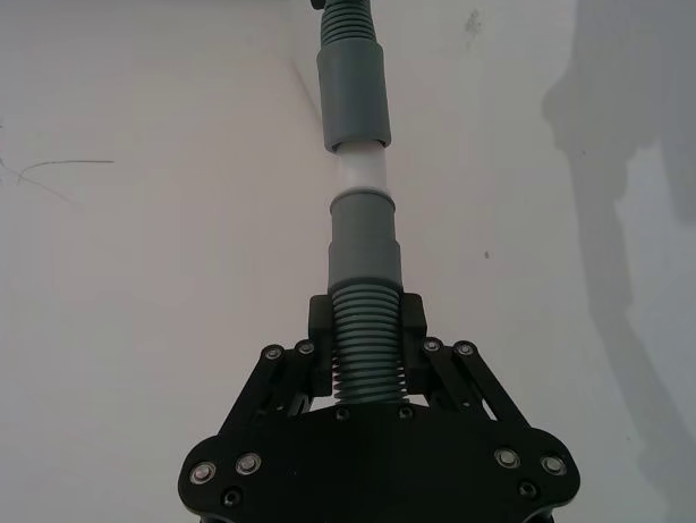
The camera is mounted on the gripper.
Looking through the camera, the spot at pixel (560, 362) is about 28.4 centimetres away.
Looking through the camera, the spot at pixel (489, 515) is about 9.5 centimetres away.
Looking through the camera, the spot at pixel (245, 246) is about 59.0 centimetres away.
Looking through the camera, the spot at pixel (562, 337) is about 28.2 centimetres away.
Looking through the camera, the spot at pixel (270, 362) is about 14.9 centimetres away.
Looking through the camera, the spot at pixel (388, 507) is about 9.8 centimetres away.
